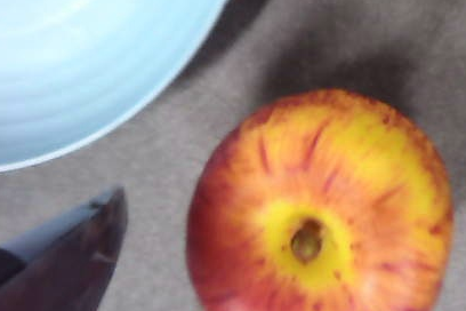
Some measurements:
How far the fingers are from the apple @ (320,215) (mm)?

18 millimetres.

